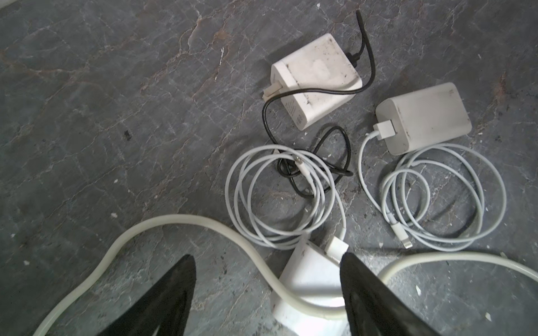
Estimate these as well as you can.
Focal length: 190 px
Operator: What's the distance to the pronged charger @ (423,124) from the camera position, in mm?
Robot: It's about 154 mm away.
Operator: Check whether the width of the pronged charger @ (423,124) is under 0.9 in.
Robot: No
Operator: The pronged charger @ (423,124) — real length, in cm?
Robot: It's about 7 cm long.
